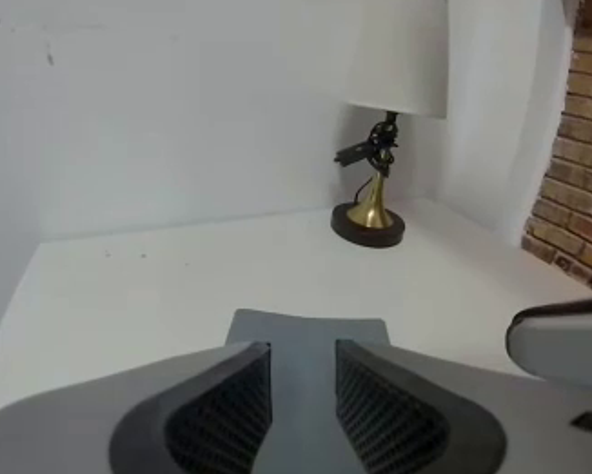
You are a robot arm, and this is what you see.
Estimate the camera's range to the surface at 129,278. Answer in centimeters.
31.4 cm
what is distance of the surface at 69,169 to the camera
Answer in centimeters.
32.7 cm
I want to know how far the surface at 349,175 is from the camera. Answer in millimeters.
539 mm
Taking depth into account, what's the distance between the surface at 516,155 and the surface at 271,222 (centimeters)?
60.2 cm
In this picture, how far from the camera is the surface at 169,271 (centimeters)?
33.6 cm
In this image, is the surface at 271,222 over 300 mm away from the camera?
yep
